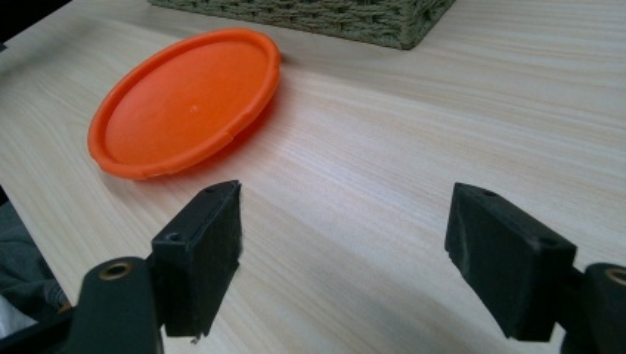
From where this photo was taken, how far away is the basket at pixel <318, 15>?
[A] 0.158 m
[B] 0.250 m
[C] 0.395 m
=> B
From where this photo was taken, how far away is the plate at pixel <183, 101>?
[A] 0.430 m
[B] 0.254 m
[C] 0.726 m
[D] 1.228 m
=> B
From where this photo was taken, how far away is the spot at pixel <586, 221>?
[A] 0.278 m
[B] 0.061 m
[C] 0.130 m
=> C
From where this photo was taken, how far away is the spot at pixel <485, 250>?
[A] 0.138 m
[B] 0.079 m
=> B
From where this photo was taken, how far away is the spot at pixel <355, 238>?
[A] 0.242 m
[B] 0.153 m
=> B
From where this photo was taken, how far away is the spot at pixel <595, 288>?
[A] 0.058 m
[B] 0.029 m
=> A
